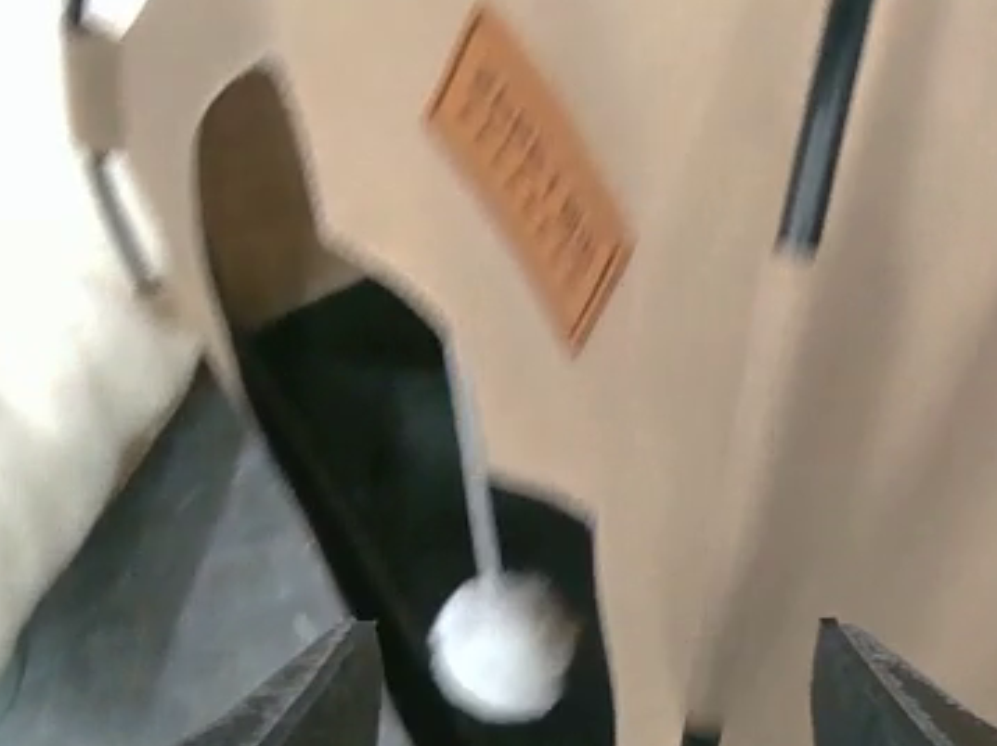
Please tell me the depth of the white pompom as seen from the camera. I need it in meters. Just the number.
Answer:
0.325
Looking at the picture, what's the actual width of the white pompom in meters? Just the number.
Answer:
0.040
